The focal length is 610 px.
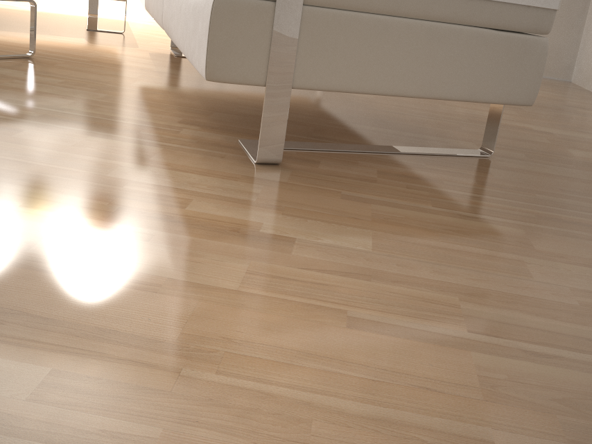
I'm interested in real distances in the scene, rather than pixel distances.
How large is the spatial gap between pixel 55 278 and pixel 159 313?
6.3 inches

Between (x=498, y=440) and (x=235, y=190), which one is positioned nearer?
(x=498, y=440)

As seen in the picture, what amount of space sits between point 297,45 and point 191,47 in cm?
28

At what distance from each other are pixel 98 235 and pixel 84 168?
1.05 feet

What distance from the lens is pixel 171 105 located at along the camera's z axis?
1844 mm

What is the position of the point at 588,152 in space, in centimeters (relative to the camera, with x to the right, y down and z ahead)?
(98, -23, 201)

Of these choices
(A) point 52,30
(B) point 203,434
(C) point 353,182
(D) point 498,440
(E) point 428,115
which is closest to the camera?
(B) point 203,434

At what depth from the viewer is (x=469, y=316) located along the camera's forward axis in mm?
892

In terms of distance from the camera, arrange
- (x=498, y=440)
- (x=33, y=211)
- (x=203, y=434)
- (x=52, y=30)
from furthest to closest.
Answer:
(x=52, y=30) → (x=33, y=211) → (x=498, y=440) → (x=203, y=434)

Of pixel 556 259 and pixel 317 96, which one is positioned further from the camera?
pixel 317 96

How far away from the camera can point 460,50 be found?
1447 mm

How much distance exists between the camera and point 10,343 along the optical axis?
0.70 metres

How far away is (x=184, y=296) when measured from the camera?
839 millimetres

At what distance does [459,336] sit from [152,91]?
148cm

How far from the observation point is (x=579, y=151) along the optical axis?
2.01 metres

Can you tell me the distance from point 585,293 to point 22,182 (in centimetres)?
100

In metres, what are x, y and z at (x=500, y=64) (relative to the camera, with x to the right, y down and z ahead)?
(0.52, -0.40, 1.50)

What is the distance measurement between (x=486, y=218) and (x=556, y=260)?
193 millimetres

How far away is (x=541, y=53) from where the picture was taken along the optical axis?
1520mm

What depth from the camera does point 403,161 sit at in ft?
5.25

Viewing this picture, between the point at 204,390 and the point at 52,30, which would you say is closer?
the point at 204,390

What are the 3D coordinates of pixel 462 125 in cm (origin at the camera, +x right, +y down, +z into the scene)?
(60, -34, 215)

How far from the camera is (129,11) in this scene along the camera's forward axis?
14.0 ft
